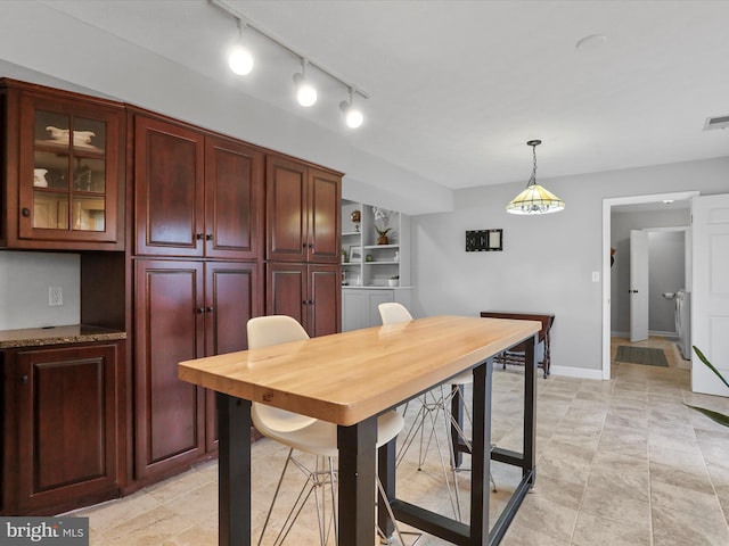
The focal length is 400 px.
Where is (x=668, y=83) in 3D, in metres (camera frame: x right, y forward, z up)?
(1.94, 2.56, 1.21)

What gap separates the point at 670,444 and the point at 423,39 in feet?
10.5

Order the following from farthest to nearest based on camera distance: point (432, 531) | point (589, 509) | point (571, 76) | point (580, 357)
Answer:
point (580, 357)
point (571, 76)
point (589, 509)
point (432, 531)

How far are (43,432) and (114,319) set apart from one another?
61 cm

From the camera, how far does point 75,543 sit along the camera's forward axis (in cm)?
175

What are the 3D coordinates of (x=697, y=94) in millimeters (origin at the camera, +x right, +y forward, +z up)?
(2263, 2723, 1211)

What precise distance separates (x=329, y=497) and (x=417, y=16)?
2.52 m

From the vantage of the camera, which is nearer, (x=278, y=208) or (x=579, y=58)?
(x=579, y=58)

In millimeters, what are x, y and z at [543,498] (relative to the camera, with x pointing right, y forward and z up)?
(973, 2174, -1226)

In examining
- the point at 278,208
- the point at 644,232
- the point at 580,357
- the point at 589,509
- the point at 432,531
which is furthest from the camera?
the point at 644,232

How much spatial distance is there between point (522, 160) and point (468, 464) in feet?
10.3

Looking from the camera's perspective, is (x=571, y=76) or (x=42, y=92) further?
(x=571, y=76)

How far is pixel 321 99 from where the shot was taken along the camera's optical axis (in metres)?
2.80

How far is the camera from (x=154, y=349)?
7.42 ft

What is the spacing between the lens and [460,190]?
5.71 m

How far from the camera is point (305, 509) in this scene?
2094 millimetres

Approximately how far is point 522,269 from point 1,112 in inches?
200

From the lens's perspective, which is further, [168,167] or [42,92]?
[168,167]

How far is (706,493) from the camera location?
2223mm

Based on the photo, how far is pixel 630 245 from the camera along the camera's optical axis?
23.6 feet

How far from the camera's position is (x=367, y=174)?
161 inches

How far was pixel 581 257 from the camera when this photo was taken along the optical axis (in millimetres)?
4816

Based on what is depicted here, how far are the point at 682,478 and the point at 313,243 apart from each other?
2884mm
